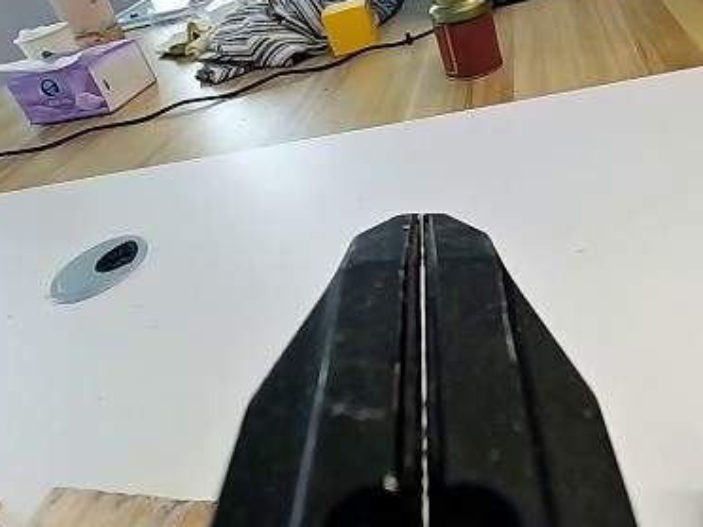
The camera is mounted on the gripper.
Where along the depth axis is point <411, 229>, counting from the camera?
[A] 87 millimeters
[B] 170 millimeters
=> [A] 87 millimeters
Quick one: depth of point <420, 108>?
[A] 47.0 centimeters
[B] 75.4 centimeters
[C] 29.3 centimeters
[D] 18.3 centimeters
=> [A] 47.0 centimeters
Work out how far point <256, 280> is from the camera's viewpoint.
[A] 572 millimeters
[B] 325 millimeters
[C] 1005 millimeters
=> [B] 325 millimeters
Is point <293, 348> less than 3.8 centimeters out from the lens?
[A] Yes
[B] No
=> [B] No
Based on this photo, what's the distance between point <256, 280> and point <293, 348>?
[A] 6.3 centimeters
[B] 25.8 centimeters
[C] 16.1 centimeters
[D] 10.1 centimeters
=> [B] 25.8 centimeters
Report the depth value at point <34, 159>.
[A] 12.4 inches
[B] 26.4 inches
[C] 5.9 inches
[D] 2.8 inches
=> [B] 26.4 inches
